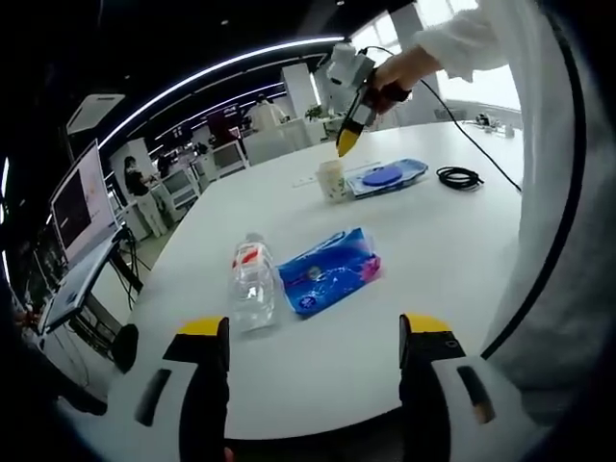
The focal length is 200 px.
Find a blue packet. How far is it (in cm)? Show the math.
Position in the image: (343, 264)
Endpoints: (287, 295), (370, 248)
Span in the image = √((370 − 287)² + (295 − 248)²) = 95 px
Physical span ≈ 12.8 cm
Depth = focal length × physical span ÷ span in the image = 200 × 12.8 ÷ 95 = 26.9 cm
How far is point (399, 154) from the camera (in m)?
0.662
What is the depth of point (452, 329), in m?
0.160
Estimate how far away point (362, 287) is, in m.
0.249
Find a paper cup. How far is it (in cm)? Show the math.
Position in the image: (330, 177)
Endpoints: (319, 184), (344, 179)
Span in the image = √((344 − 319)² + (184 − 179)²) = 25 px
Physical span ≈ 5.4 cm
Depth = focal length × physical span ÷ span in the image = 200 × 5.4 ÷ 25 = 43.2 cm
